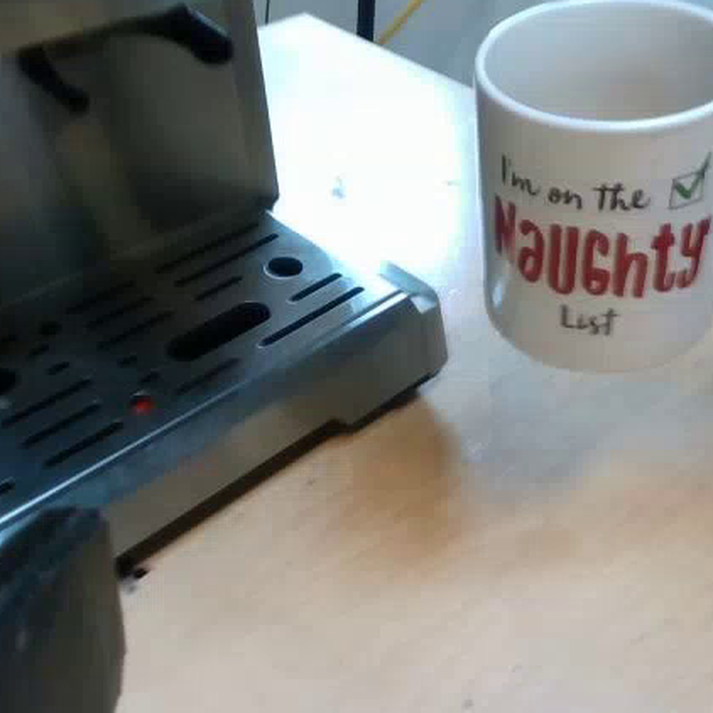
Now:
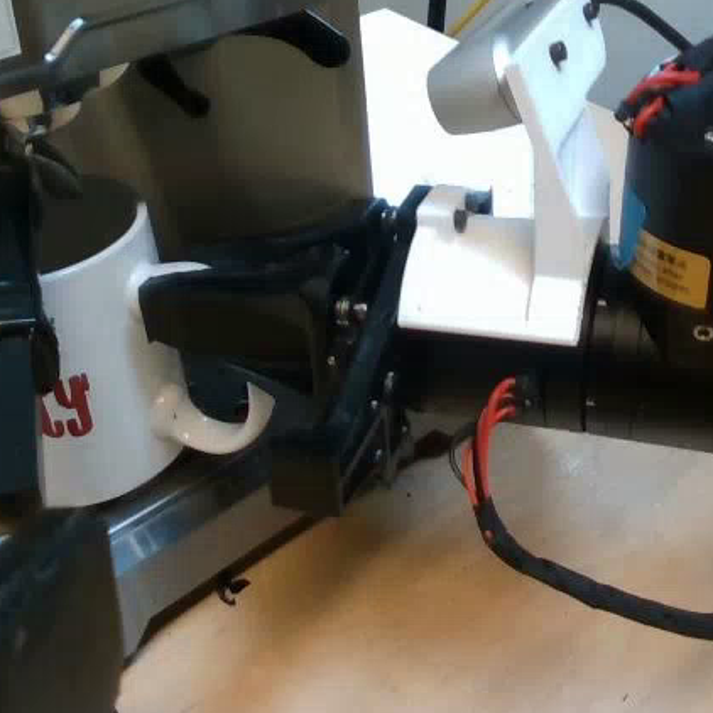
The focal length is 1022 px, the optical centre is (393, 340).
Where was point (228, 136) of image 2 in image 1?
[123, 133]
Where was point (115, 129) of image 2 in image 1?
[3, 127]
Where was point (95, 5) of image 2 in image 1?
out of view
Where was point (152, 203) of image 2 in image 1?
[47, 201]
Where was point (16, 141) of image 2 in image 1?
out of view
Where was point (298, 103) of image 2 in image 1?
[194, 101]
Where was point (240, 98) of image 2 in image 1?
[134, 96]
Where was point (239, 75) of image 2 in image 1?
[130, 73]
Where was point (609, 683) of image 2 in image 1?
[498, 654]
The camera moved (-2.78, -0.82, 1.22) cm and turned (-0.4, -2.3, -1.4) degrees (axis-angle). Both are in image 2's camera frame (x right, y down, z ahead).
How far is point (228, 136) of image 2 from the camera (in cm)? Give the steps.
Same point in image 1: (123, 133)
Lens distortion: small
Without the rotation = (123, 133) rotated by (0.4, 2.3, 1.4) degrees = (171, 122)
Disparity in x = 171 - 228 = -57 px
Pixels from centre = 171 - 393 = -222 px
Depth = (focal length * move right - pixels from centre * move ahead) / disparity = (1022 * (-2.78) - (-222) * 1.22) / (-57) = (-2841.16 - (-270.84)) / (-57) = -2570.32 / (-57) = 45.1 cm
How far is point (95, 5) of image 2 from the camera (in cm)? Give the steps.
Same point in image 1: out of view, so can't triangulate
Depth ≈ 26.5 cm
